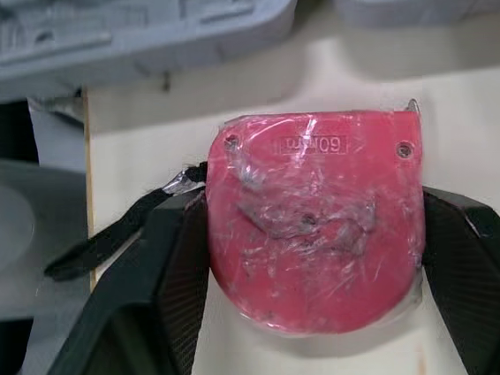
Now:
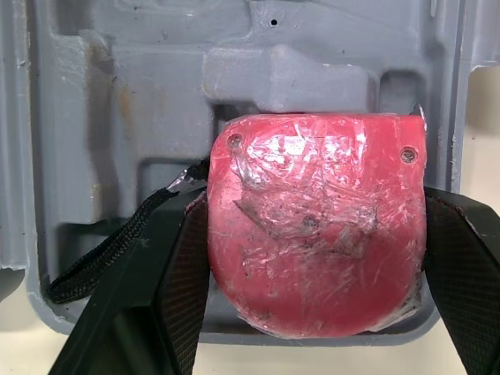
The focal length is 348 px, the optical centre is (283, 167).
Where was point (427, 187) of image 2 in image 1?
on the gripper
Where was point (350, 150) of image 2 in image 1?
moved
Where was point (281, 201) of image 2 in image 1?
moved
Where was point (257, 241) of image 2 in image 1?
moved
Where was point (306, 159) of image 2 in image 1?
moved
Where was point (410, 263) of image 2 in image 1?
moved
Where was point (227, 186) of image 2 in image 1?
moved
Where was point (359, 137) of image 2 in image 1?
moved
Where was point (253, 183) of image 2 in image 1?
moved
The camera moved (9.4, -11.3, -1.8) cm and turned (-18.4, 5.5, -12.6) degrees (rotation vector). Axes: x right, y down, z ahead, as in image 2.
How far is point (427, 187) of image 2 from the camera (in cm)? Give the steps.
Same point in image 1: it moves with the camera, so can't triangulate
Depth ~ 9.6 cm
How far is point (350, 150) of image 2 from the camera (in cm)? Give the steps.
Same point in image 1: it moved, so can't triangulate
Depth ~ 8.6 cm
